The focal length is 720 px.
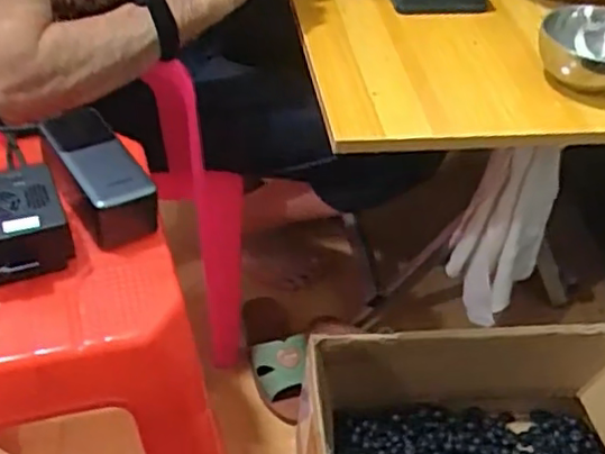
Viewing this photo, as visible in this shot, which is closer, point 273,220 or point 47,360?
point 47,360

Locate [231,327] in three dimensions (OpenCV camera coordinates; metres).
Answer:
(-0.105, 0.149, 1.060)

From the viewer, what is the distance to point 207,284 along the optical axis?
1.002 m

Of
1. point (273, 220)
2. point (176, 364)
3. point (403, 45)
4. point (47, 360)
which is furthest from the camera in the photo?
point (273, 220)

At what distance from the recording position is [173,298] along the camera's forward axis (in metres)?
0.562

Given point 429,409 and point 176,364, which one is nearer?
point 176,364

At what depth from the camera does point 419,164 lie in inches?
33.10

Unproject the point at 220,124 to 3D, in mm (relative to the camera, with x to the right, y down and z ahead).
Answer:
(-101, -126, 889)

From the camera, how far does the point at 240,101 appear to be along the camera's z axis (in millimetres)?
873

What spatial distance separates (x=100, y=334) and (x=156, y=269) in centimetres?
7.3

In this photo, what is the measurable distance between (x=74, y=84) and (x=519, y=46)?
46.1cm

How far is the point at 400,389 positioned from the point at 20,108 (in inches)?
22.82

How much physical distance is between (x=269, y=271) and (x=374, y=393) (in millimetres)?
376

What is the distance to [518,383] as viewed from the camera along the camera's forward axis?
978mm

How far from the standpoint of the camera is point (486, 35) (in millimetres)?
812

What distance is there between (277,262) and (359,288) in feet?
0.521

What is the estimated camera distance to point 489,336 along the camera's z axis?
0.908 meters

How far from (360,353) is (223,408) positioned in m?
0.290

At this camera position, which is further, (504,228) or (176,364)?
(504,228)

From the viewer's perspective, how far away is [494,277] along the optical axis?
0.967 meters

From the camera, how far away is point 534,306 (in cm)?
109.7

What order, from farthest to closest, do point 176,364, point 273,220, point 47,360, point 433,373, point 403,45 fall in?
point 273,220 → point 433,373 → point 403,45 → point 176,364 → point 47,360

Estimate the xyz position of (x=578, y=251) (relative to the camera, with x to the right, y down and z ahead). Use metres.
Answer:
(0.408, 0.036, 1.085)
